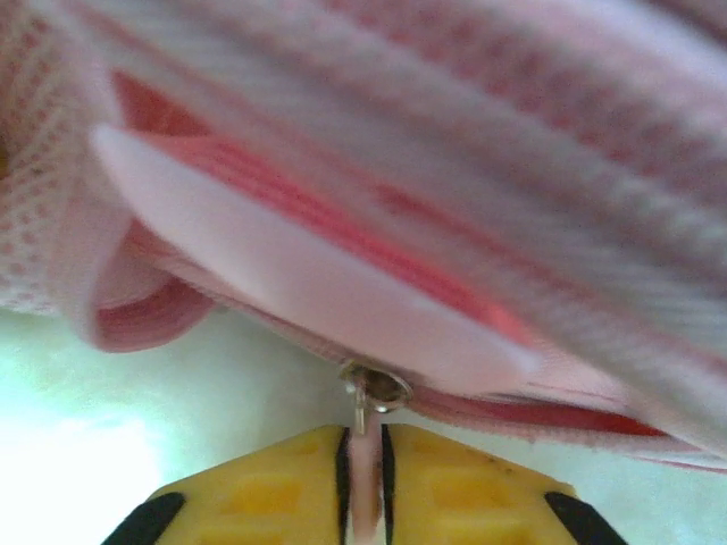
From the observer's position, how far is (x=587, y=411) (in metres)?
0.075

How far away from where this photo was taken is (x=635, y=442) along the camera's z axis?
2.96 inches

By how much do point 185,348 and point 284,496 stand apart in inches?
1.52

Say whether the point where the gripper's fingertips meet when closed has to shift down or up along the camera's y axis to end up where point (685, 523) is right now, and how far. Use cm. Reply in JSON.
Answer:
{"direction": "down", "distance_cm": 2.4}

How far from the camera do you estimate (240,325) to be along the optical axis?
93mm

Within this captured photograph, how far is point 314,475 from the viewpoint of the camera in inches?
2.71

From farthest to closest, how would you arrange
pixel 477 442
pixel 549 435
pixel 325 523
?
pixel 477 442 > pixel 549 435 > pixel 325 523

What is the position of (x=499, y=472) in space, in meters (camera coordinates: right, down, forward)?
(0.021, 0.030, 0.068)

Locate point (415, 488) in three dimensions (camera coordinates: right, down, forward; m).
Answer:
(0.008, 0.031, 0.065)

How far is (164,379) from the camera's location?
90 mm

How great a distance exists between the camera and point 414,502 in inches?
2.41

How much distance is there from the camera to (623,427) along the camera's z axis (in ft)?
0.245

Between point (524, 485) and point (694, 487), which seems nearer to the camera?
point (524, 485)

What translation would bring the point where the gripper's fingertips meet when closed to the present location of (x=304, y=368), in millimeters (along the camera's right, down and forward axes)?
(-13, -16, 2)

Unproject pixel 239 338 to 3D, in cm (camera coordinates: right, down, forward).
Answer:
(-2.6, 1.3, 9.3)

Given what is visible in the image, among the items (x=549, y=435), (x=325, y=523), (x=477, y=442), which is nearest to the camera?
(x=325, y=523)

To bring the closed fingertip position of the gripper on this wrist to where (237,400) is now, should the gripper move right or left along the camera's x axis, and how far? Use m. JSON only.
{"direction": "left", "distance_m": 0.027}

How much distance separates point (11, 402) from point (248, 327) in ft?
0.153

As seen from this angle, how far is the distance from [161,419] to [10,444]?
0.028m

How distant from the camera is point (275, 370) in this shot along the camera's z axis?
0.308ft

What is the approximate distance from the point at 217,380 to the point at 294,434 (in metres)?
0.020

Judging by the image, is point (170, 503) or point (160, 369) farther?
point (160, 369)

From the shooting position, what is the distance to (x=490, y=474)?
0.069 meters

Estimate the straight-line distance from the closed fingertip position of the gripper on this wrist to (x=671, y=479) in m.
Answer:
0.076

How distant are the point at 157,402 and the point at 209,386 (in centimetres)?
1.1

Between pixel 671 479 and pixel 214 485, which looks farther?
pixel 671 479

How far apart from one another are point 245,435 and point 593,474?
3.15 inches
